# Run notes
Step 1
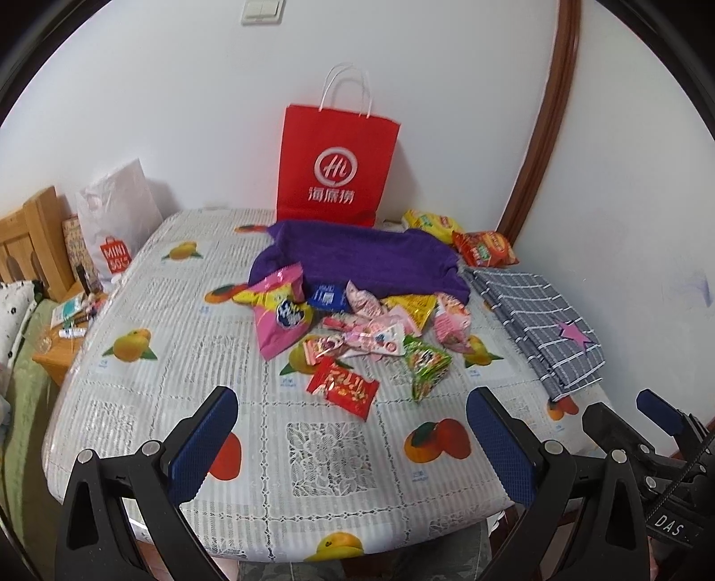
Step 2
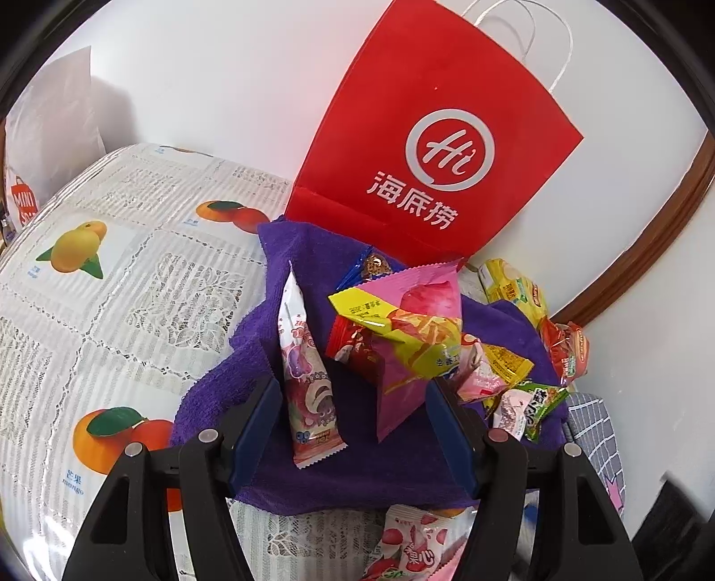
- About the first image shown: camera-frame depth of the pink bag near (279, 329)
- 12.6 inches
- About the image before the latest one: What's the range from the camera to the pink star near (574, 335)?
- 16.9 inches
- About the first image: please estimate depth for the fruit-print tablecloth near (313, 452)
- 9.4 inches
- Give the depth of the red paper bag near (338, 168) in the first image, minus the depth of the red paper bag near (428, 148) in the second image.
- 11.8 inches
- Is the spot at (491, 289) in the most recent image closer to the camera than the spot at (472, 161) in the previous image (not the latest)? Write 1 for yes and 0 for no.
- 1
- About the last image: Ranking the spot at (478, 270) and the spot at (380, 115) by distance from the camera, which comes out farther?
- The spot at (478, 270)
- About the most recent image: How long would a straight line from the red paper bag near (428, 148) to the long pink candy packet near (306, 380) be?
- 8.3 inches
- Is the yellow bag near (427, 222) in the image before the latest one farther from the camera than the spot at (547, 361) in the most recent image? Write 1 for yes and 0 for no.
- 1
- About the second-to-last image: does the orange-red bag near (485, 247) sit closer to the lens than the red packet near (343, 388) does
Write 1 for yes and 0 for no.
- 0
